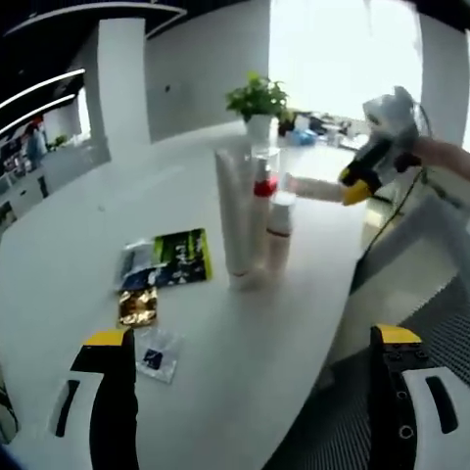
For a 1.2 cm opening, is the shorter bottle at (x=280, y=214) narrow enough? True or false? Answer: false
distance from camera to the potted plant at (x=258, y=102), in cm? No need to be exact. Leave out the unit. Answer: 87
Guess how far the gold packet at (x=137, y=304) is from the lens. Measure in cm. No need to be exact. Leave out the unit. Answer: 25
